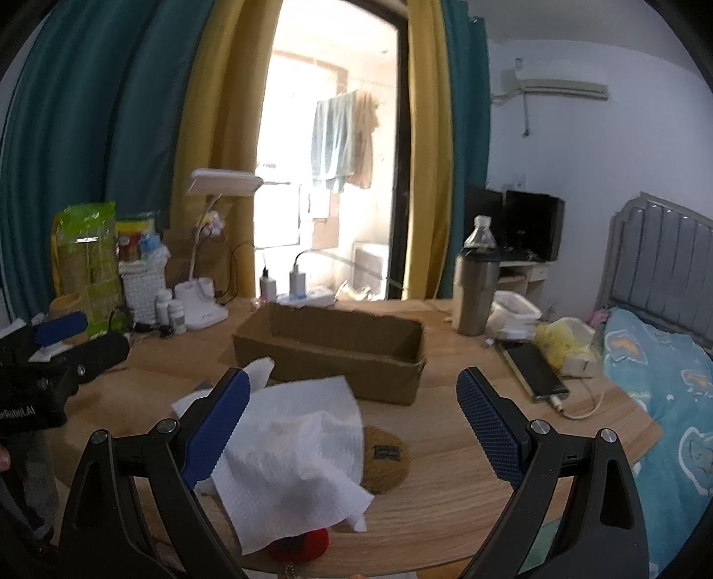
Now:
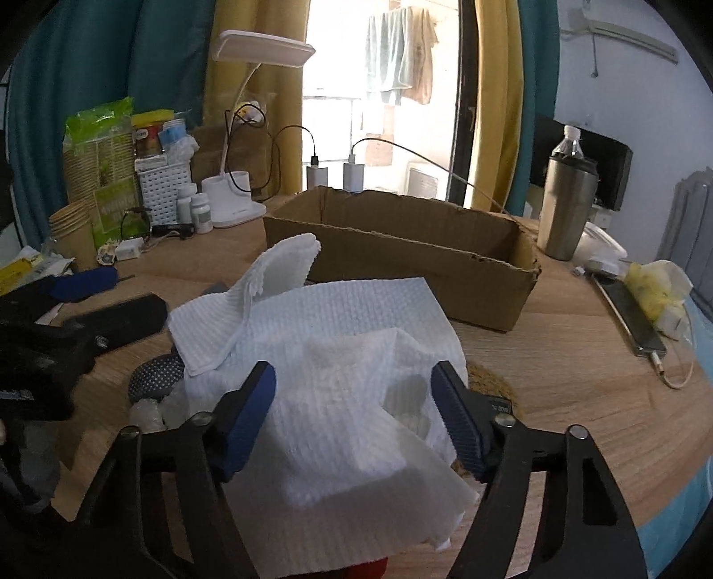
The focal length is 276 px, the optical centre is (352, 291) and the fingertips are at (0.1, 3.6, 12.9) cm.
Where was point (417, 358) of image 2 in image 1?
[335, 427]
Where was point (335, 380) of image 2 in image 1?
[288, 440]
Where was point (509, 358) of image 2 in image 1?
[409, 422]
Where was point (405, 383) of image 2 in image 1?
[328, 440]
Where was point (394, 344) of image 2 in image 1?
[321, 420]
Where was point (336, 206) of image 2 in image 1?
[283, 320]
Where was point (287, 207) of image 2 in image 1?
[246, 323]
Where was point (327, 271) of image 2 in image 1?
[279, 373]
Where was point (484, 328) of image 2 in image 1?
[392, 403]
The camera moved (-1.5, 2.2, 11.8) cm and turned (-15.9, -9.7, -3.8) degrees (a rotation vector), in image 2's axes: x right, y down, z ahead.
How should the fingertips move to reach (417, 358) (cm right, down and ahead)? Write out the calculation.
Match in image 1: (335, 427)
Lens distortion: too large to triangulate
Estimated depth ≈ 13.8 cm
Right of the camera ≈ 3.4 cm
Down from the camera ≈ 3.5 cm
From the fingertips = (right, down, depth) - fingertips = (3.4, 3.5, 13.8) - (0.1, 3.6, 12.9) = (3.3, -0.1, 0.9) cm
Would closing now pinch that exact spot? maybe
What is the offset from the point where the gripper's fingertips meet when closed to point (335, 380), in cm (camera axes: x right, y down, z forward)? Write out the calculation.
Match in image 1: (288, 440)
Lens distortion: too large to triangulate
Estimated depth ≈ 12.1 cm
Right of the camera ≈ -0.8 cm
Down from the camera ≈ 4.1 cm
From the fingertips = (right, down, depth) - fingertips = (-0.8, 4.1, 12.1) - (0.1, 3.6, 12.9) = (-0.9, 0.5, -0.8) cm
Would closing now pinch that exact spot? yes
